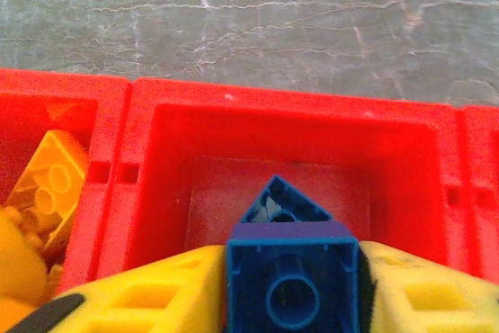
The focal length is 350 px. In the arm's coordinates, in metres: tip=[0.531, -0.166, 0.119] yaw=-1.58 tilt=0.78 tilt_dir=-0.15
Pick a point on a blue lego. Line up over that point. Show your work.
Blue lego: pixel (292, 292)
Going straight down, the gripper lands at: (287, 262)
Error right in the image ≈ 0.001 m
Error up in the image ≈ -0.007 m
Image right, in the arm's axes = (cos(yaw), sin(yaw)) = (cos(-1.58), sin(-1.58)) = (-0.009, -1.000)
Image up, in the arm's axes = (-sin(yaw), cos(yaw)) = (1.000, -0.009)
Move = error right * image right + error up * image up = 0.001 * (-0.009, -1.000) + (-0.007) * (1.000, -0.009) = (-0.007, -0.001) m
New position = tip + move = (0.531, -0.166) + (-0.007, -0.001) = (0.524, -0.167) m
Length of the move = sqrt((-0.007)^2 + (-0.001)^2) = 0.007 m
Lined up to begin with (within 0.02 m)? 0.007 < 0.02, so yes
